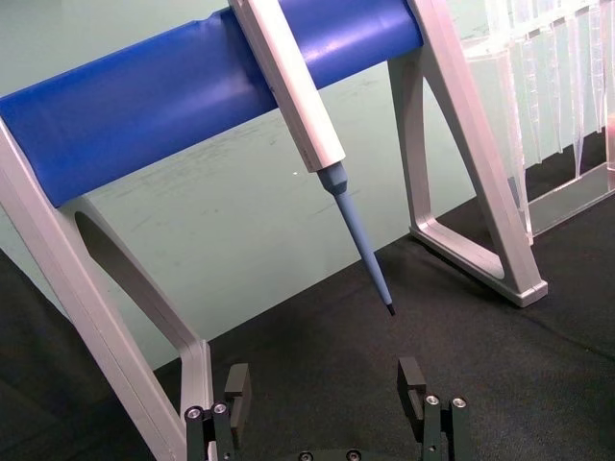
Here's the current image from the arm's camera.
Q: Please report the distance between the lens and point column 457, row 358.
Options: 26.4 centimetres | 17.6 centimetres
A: 26.4 centimetres
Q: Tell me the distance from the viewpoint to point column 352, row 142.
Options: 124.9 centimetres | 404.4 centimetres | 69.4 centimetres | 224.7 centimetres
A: 69.4 centimetres
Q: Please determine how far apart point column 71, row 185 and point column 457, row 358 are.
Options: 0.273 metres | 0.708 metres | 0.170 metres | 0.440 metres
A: 0.273 metres
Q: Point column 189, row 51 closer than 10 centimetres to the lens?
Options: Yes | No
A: No
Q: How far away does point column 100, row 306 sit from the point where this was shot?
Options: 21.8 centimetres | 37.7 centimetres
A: 21.8 centimetres
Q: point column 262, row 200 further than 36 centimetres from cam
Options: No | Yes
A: Yes
